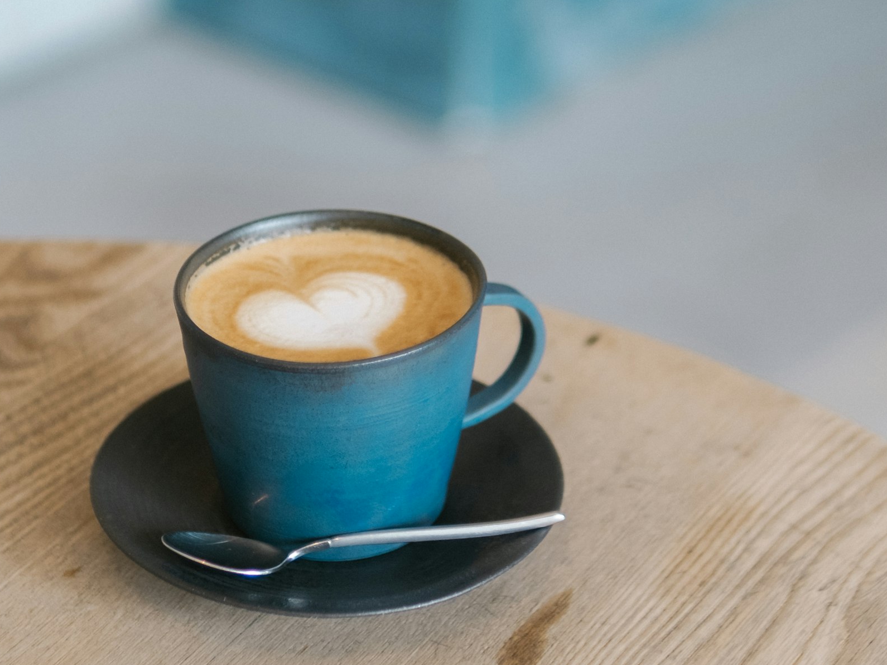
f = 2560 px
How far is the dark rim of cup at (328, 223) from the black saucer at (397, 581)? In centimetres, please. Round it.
Best guess: 12 centimetres.

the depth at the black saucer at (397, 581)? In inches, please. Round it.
I'd say 30 inches.

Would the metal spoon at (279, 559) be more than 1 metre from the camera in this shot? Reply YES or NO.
NO

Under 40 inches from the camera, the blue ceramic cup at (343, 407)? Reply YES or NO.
YES

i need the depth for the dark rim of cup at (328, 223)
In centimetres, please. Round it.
Roughly 81 centimetres.

